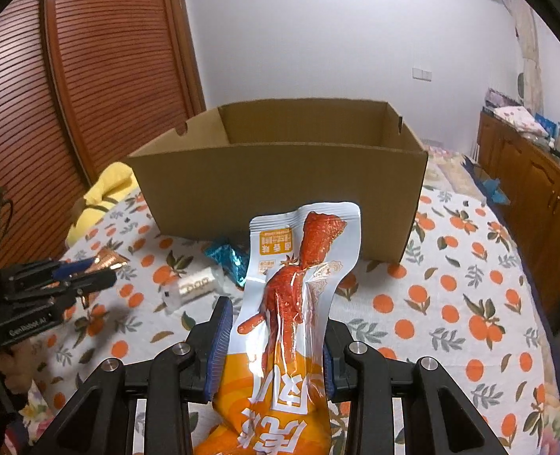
[request] Find an orange chicken-foot pouch. Give the pixel, then the depth in inches.
[reply] [286, 334], 3.8 in
[request] Estimate depth: the spot at pixel [214, 38]. [inches]
[reply] 63.6 in.
[request] Does this frame include the cardboard box? Write 1 for yes and 0 for no.
[reply] 1
